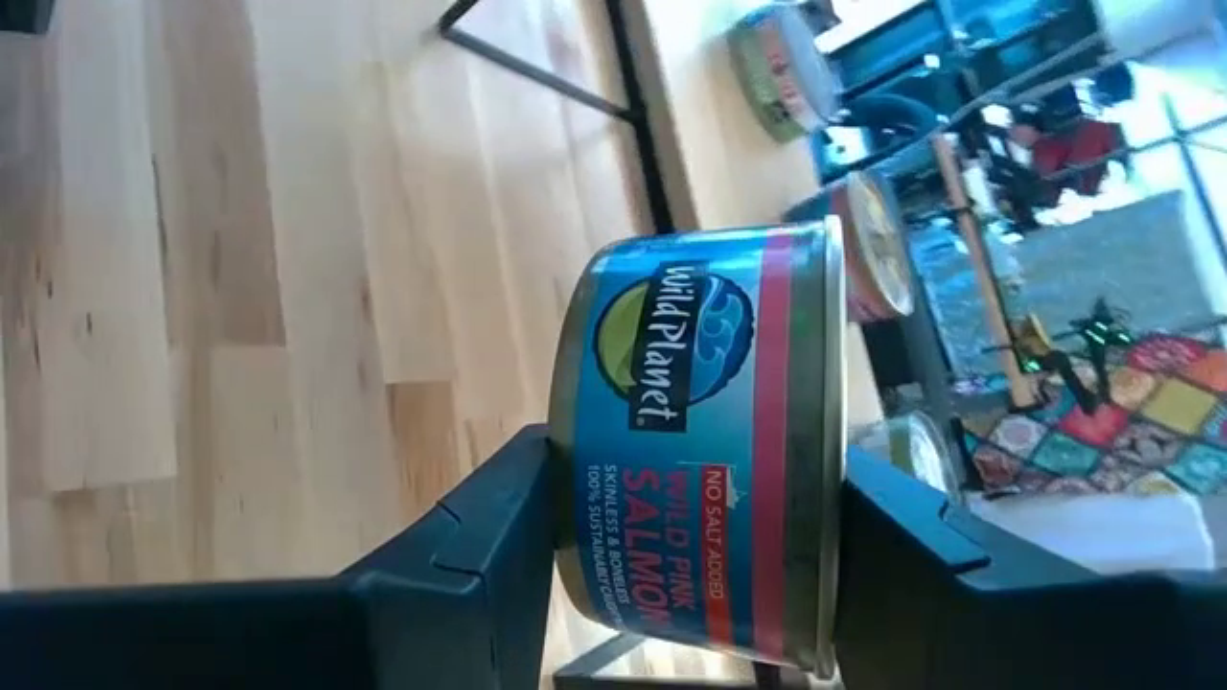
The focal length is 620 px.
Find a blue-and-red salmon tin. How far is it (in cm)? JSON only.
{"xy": [700, 441], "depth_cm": 8.6}
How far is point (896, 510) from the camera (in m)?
0.073
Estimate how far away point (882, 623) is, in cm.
7.2
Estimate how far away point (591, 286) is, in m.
0.102
